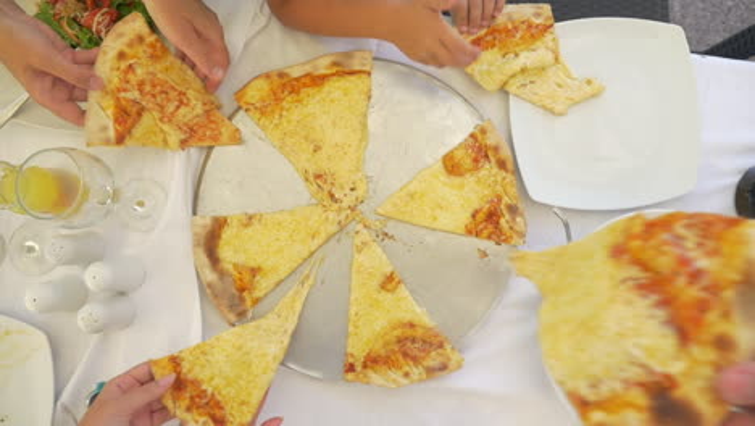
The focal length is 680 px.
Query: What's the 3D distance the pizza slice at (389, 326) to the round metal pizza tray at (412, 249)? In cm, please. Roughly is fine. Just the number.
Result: 11
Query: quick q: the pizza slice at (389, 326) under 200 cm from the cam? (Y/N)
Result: Y.
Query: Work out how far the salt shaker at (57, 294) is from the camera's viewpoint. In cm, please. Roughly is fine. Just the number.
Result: 85
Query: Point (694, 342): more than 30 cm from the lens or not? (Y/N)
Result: Y.
